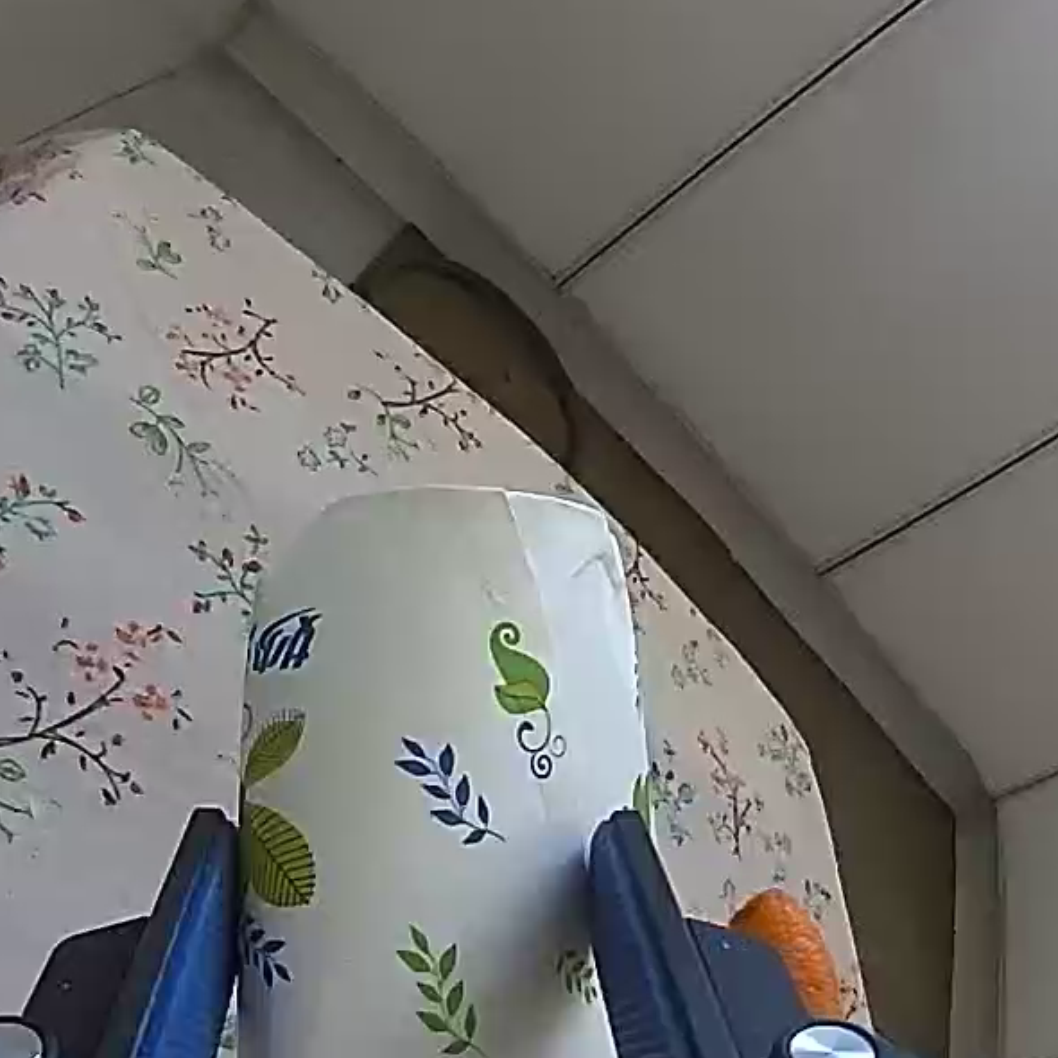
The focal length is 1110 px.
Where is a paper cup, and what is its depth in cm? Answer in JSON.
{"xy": [438, 667], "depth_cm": 11.7}
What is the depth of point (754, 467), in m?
1.04
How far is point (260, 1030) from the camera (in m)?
0.11
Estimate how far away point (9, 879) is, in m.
0.26
